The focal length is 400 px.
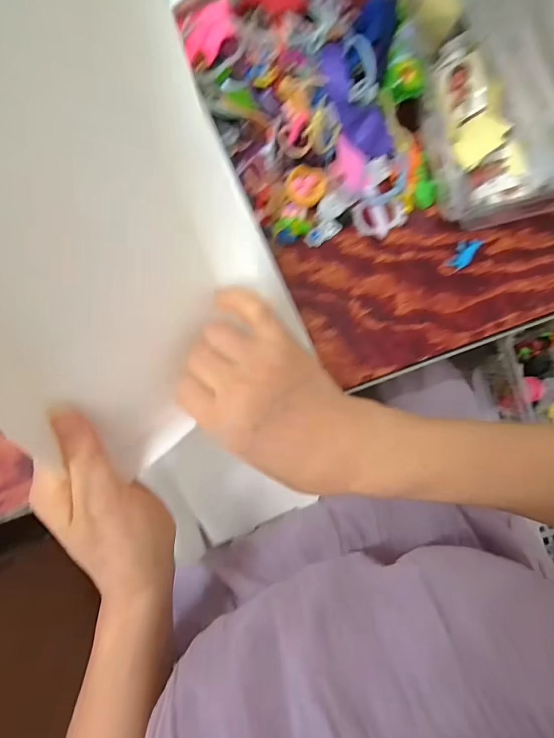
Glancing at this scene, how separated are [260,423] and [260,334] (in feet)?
0.170

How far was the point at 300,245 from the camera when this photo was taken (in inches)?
14.09

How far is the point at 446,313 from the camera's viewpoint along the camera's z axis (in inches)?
14.11

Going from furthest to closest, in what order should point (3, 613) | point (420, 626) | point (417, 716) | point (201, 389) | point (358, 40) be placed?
point (3, 613) > point (358, 40) > point (201, 389) > point (420, 626) > point (417, 716)

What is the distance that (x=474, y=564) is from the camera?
8.87 inches

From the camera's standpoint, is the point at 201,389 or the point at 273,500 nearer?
the point at 201,389

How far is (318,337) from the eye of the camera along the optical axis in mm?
357

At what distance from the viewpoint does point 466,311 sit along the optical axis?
36.0cm

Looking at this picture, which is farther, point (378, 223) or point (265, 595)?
point (378, 223)

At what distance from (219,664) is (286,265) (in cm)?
29.1

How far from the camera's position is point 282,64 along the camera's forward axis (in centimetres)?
31.5

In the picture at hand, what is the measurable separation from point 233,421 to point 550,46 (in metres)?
0.307

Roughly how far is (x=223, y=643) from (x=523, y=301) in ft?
1.195

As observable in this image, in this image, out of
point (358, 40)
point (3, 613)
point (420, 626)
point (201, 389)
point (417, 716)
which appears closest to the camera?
point (417, 716)

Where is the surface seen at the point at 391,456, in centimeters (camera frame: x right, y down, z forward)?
(6.8, 5.2, 23.5)

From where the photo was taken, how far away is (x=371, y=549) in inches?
11.61

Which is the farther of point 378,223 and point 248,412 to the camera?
point 378,223

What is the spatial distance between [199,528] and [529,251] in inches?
15.34

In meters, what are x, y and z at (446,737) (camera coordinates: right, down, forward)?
(0.067, 0.147, 0.158)

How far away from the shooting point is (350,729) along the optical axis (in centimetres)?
17.0

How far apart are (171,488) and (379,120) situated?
1.177ft

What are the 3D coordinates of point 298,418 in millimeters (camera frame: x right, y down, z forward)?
(12, 28, 225)

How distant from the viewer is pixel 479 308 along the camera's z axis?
0.362m
